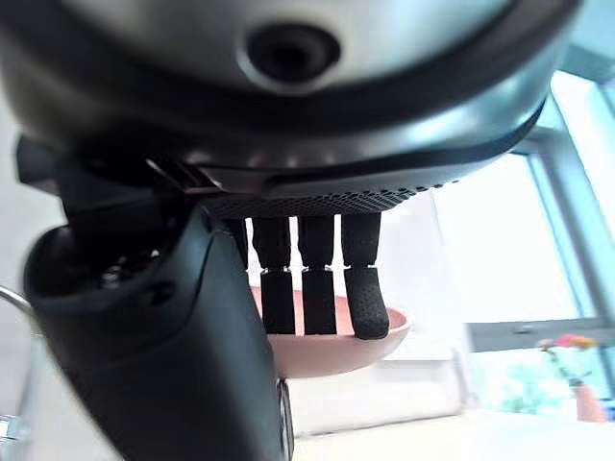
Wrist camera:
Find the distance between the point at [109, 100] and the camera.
approximately 0.045 m
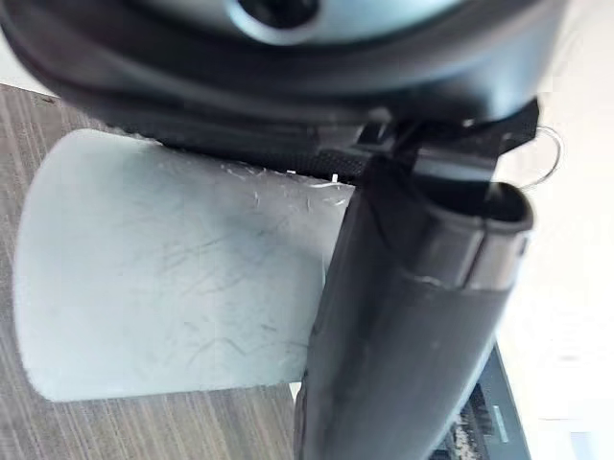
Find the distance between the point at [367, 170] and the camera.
approximately 0.062 m
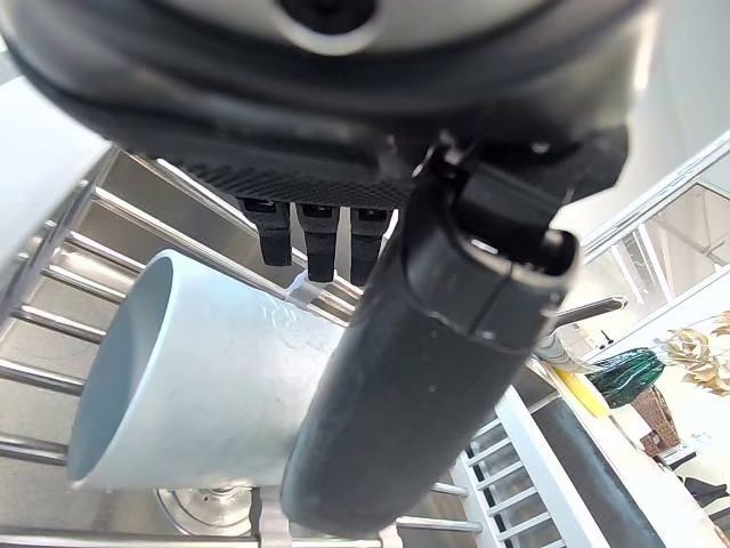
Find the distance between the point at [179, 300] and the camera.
approximately 0.106 m
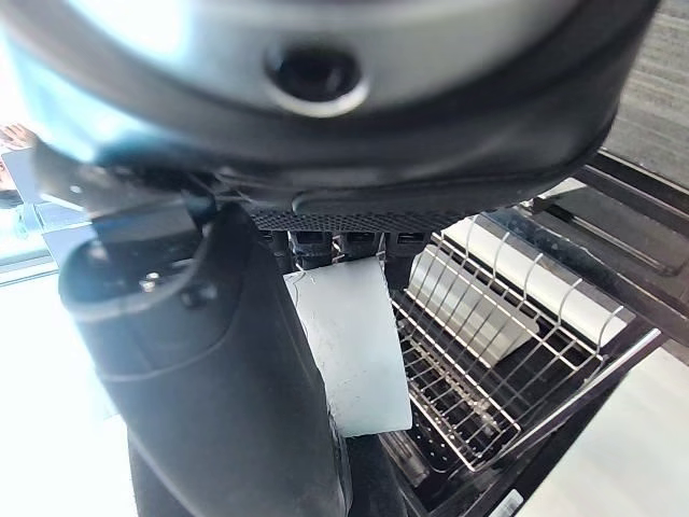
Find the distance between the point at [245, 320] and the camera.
approximately 0.054 m
